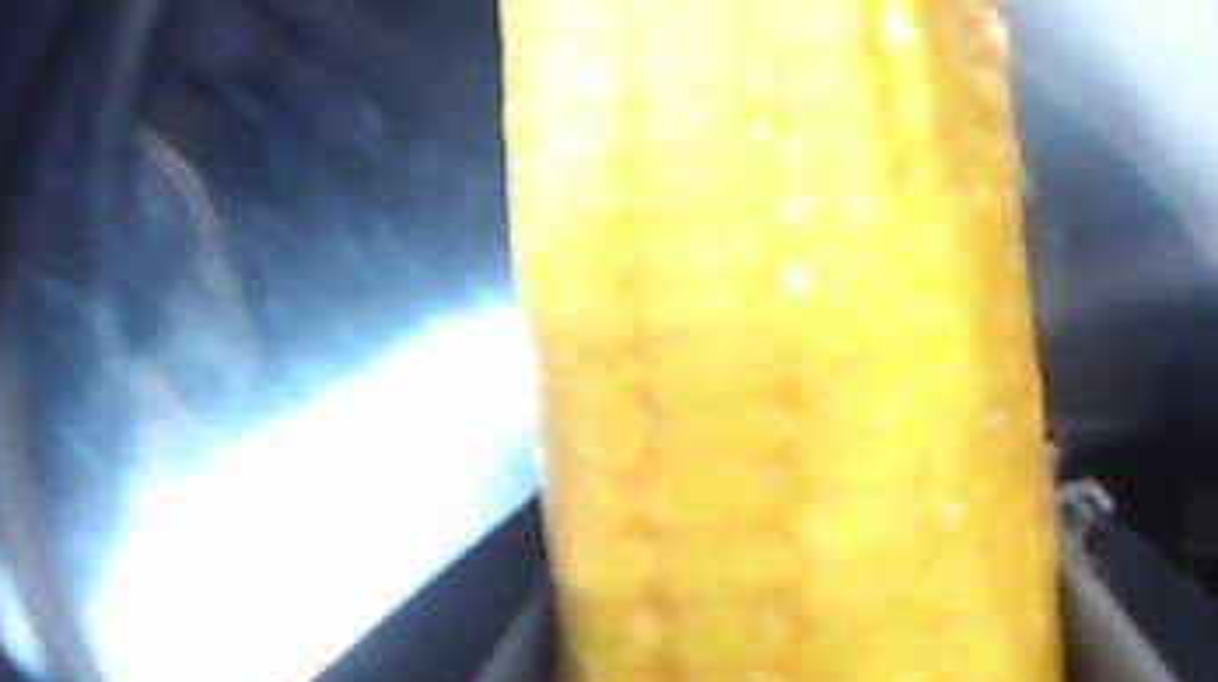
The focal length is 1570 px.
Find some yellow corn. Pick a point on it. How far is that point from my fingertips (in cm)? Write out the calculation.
Where the fingertips would meet: pixel (828, 522), depth ~ 13.4 cm
Yellow corn: pixel (785, 264), depth ~ 10.0 cm
Ahead = object depth - fingertip depth = 10.0 - 13.4 = -3.4 cm
Right of the fingertips ~ -0.3 cm
Down from the fingertips ~ -2.3 cm
Total distance = sqrt(ahead**2 + right**2 + down**2) = sqrt((-3.4)**2 + (-0.3)**2 + (-2.3)**2) = 4.1 cm
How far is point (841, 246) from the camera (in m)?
0.10
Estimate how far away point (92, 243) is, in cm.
16.7
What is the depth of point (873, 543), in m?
0.10
